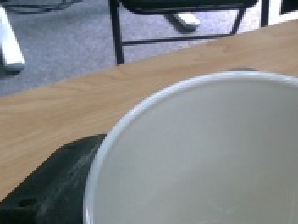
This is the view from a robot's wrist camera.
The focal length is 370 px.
Is pixel (x=129, y=0) at a shallower depth than pixel (x=271, y=138)?

no

I want to know how far the cup at (x=248, y=218) is from the camera.

4.6 inches

Please determine whether pixel (x=24, y=44) is closer to the camera than pixel (x=271, y=157).

no

Report the depth value at pixel (x=202, y=104).

3.8 inches

For pixel (x=168, y=36) and pixel (x=4, y=175), whose distance to the camera is larger?

pixel (x=168, y=36)

